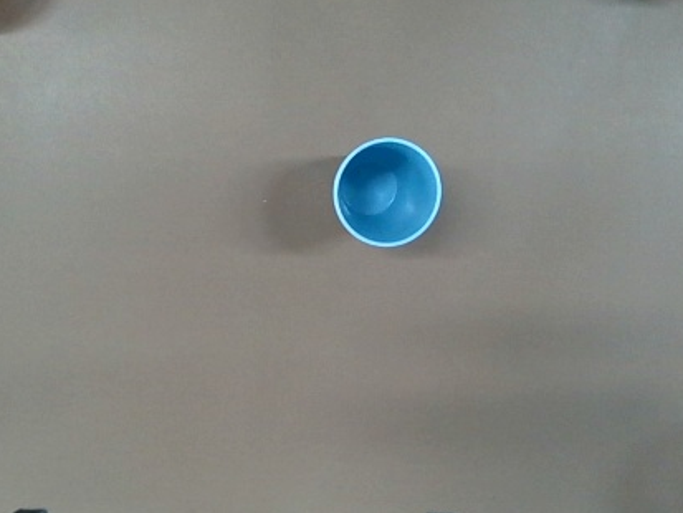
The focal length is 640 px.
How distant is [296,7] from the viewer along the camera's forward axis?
0.548 m

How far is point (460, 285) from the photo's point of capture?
0.597 metres

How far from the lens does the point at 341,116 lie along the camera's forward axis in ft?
1.854

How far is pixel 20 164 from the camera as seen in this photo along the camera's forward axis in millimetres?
547

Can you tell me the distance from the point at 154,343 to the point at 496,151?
35.4cm

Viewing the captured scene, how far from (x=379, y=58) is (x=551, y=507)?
0.461 meters

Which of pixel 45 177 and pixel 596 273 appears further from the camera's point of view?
pixel 596 273

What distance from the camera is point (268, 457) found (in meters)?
0.609

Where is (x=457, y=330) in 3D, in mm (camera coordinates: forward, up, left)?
(604, -69, -106)

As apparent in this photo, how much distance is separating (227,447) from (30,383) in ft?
0.648

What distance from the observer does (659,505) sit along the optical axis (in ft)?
2.131

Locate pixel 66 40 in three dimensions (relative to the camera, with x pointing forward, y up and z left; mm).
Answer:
(535, 183, 233)

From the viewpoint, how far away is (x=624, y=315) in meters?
0.614

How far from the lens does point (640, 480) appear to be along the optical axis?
0.644 m

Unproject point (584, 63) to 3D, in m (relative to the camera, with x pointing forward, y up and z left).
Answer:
(0.576, 0.164, -0.206)

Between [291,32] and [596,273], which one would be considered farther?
[596,273]

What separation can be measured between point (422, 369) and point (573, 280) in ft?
0.523

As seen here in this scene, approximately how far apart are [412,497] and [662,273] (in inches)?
12.38

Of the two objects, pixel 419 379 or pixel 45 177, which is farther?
pixel 419 379

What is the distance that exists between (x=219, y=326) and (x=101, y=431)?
156 mm

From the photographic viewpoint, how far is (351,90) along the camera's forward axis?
56.2 cm
